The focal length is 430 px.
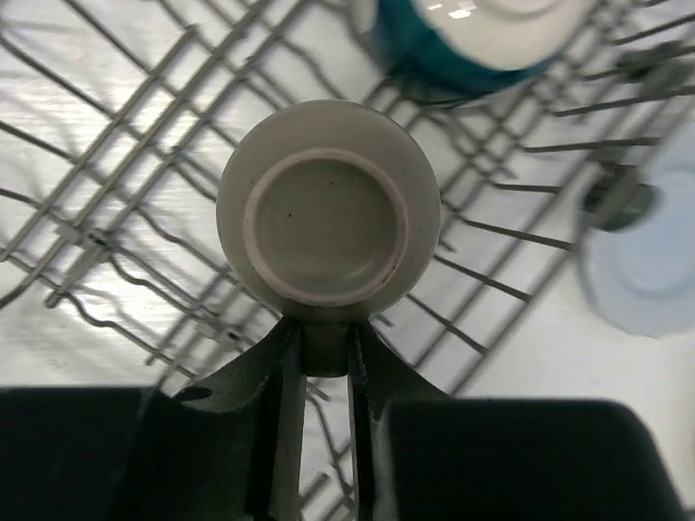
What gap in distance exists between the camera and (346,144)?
9.3 centimetres

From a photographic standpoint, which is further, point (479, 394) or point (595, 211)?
point (479, 394)

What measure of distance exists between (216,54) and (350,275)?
17.1cm

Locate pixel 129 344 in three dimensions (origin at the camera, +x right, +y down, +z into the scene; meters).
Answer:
(-0.122, 0.046, 0.237)

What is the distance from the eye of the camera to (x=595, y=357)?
0.32m

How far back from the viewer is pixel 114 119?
21.0 cm

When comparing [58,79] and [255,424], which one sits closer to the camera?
[255,424]

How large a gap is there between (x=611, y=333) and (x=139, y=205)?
0.33 m

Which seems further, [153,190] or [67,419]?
[153,190]

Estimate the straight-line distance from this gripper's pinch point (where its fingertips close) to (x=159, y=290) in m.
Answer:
0.13

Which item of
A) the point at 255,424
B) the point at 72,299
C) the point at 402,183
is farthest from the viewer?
the point at 72,299

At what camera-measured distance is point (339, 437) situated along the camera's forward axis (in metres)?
0.28

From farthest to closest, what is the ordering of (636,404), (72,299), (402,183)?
1. (636,404)
2. (72,299)
3. (402,183)

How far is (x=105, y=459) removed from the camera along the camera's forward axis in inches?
1.19

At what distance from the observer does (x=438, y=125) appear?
24.8 centimetres

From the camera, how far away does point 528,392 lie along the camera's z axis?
0.31m

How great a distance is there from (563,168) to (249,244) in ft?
0.82

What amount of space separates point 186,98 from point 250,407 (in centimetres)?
19.8

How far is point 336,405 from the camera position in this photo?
0.906 ft

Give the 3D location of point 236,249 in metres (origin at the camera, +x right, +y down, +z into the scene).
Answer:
(-0.025, -0.003, 0.098)

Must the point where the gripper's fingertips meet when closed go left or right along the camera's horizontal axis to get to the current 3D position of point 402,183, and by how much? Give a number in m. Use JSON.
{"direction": "right", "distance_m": 0.019}

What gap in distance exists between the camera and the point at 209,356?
0.24 meters

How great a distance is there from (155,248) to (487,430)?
0.23 meters

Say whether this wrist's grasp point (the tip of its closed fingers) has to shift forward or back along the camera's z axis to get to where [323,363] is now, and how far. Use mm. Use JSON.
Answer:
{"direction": "back", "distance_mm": 25}

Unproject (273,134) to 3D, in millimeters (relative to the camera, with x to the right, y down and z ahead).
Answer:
(-16, -29, 94)

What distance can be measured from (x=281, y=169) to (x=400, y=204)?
2.7 cm

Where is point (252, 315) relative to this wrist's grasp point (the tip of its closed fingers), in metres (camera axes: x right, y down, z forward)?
(-0.048, 0.012, 0.096)
